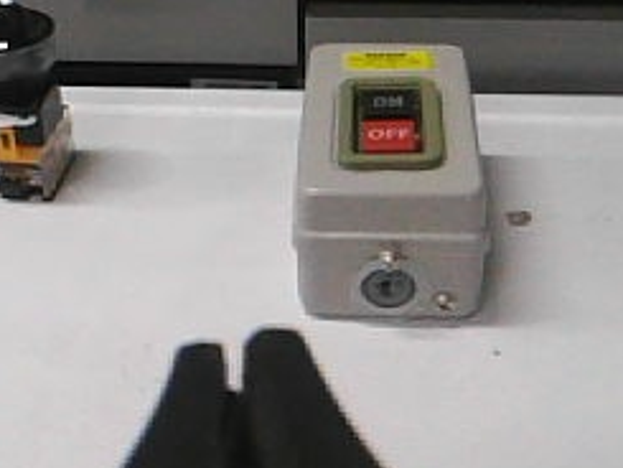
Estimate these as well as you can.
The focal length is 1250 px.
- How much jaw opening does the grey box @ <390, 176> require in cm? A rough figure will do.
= 6
